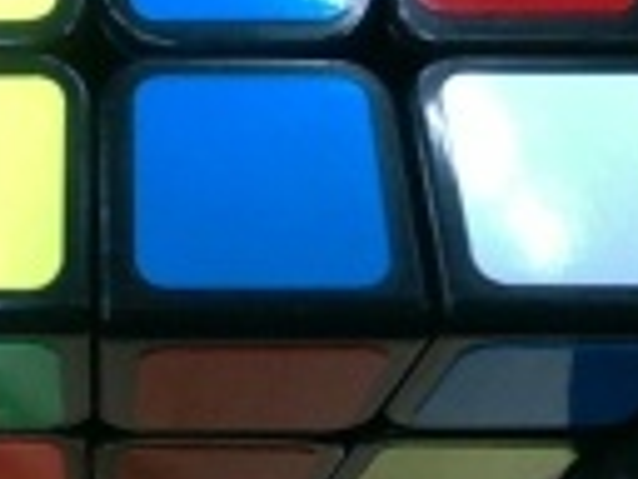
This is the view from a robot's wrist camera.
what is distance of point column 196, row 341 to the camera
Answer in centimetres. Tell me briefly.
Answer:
Maybe 7 cm.
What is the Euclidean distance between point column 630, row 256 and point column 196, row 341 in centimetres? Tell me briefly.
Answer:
Roughly 3 cm in a straight line.
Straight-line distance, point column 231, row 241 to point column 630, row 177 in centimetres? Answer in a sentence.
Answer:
I get 3 cm.
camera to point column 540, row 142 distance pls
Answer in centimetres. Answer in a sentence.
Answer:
The depth is 8 cm.
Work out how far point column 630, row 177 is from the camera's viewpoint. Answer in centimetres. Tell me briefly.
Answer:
8 cm, roughly.
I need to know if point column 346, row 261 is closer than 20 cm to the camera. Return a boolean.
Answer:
True
